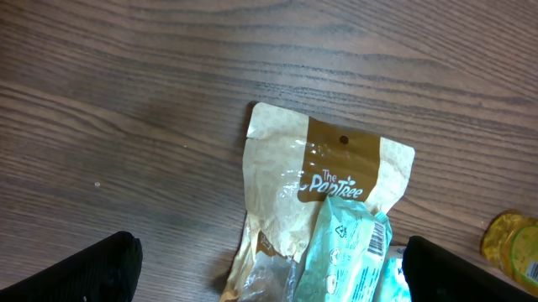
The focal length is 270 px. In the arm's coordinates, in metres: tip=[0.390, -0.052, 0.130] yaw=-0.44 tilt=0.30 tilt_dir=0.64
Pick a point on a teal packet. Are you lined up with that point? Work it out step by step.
Teal packet: at (351, 237)
Spot straight below the gripper: (247, 170)
Offset right in the picture ~ 0.076 m
Offset up in the picture ~ -0.048 m
Picture right, in the arm's axes = (cos(yaw), sin(yaw)) = (cos(-0.44), sin(-0.44)) = (0.905, -0.426)
Picture up, in the arm's axes = (-sin(yaw), cos(yaw)) = (0.426, 0.905)
Move = offset right * picture right + offset up * picture up = 0.076 * (0.905, -0.426) + (-0.048) * (0.426, 0.905) = (0.048, -0.076) m
Target = tip + move = (0.390, -0.052) + (0.048, -0.076) = (0.438, -0.128) m
Distance to move = sqrt(0.048**2 + (-0.076)**2) = 0.090 m
Lined up (within 0.02 m)? 0.090 >= 0.02, so no
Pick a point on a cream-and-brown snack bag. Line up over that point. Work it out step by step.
Cream-and-brown snack bag: at (313, 159)
Spot straight below the gripper: (247, 170)
Offset right in the picture ~ 0.048 m
Offset up in the picture ~ 0.008 m
Picture right, in the arm's axes = (cos(yaw), sin(yaw)) = (cos(-0.44), sin(-0.44)) = (0.905, -0.426)
Picture up, in the arm's axes = (-sin(yaw), cos(yaw)) = (0.426, 0.905)
Move = offset right * picture right + offset up * picture up = 0.048 * (0.905, -0.426) + 0.008 * (0.426, 0.905) = (0.047, -0.013) m
Target = tip + move = (0.390, -0.052) + (0.047, -0.013) = (0.437, -0.065) m
Distance to move = sqrt(0.047**2 + (-0.013)**2) = 0.049 m
Lined up before moving (within 0.02 m)? 0.049 >= 0.02, so no
